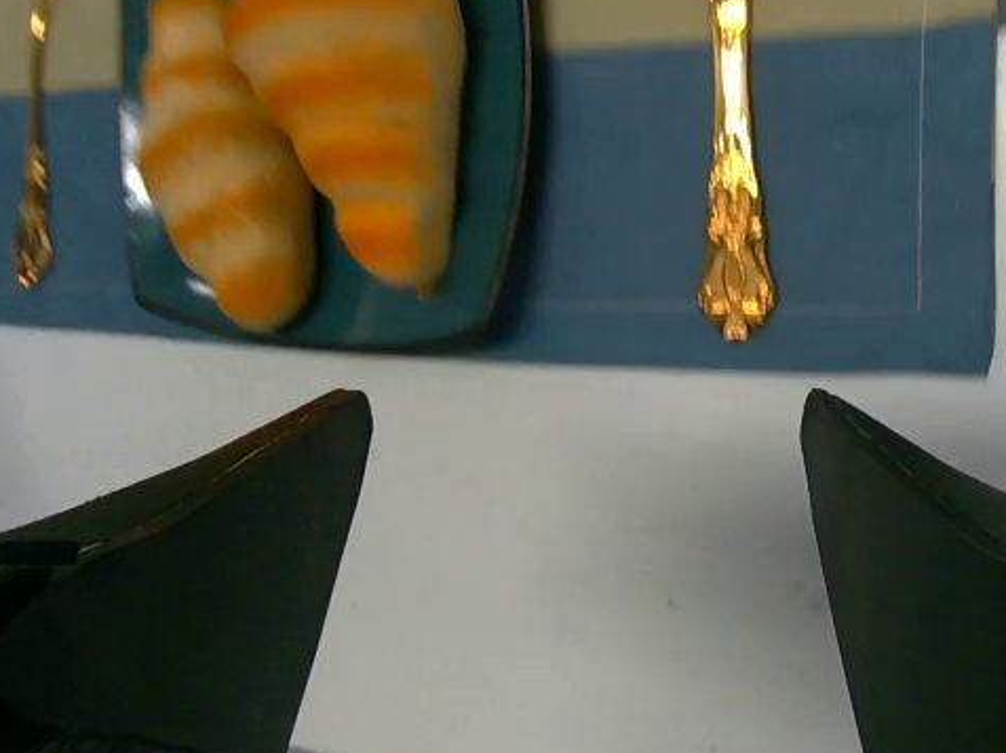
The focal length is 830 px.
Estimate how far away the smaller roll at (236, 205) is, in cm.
30.5
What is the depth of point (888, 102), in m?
0.25
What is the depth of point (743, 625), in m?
0.28
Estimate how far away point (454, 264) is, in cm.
28.8
